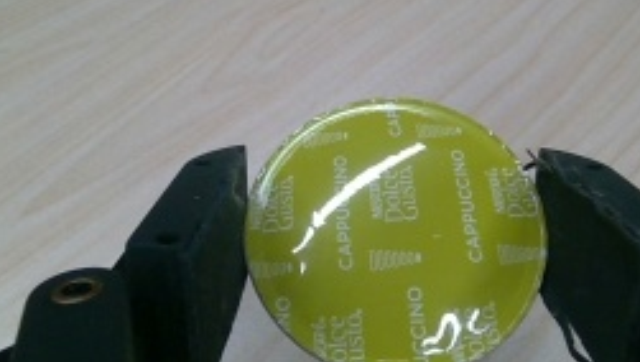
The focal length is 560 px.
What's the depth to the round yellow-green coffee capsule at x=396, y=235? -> approximately 8.2 centimeters
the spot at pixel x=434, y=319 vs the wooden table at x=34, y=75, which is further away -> the wooden table at x=34, y=75
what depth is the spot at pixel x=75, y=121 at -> approximately 20.4 centimeters
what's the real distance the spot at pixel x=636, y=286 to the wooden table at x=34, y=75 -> approximately 21.7 centimeters
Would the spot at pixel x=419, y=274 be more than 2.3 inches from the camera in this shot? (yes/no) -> yes
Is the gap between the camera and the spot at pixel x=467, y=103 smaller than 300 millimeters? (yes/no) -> yes
